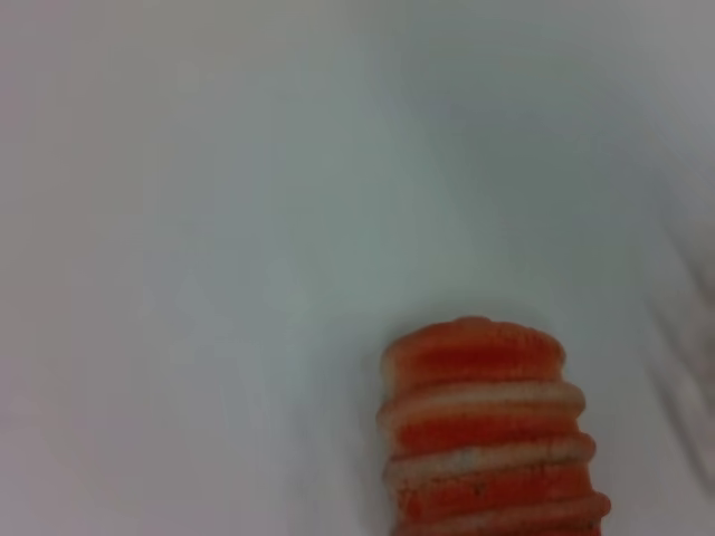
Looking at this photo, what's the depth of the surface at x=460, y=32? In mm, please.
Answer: 264 millimeters.
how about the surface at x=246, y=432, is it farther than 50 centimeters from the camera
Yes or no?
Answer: No.
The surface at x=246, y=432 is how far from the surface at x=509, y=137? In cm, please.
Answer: 14.3 centimeters.
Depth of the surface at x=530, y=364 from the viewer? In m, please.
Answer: 0.192 meters.
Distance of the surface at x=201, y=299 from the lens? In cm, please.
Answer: 21.8 centimeters.
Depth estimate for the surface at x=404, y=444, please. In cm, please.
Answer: 18.8 centimeters.
